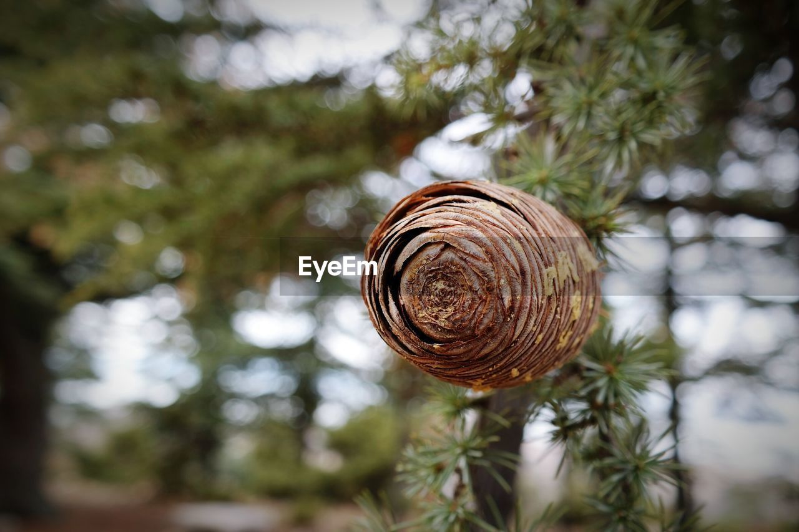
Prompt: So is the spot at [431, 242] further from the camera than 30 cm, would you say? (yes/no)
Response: no

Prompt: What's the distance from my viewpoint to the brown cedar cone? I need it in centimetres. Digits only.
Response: 17

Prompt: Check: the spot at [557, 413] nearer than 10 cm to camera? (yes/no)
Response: no

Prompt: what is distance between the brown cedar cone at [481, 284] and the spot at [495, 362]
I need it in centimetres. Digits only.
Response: 2

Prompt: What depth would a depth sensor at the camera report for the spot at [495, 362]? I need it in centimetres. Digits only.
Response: 17

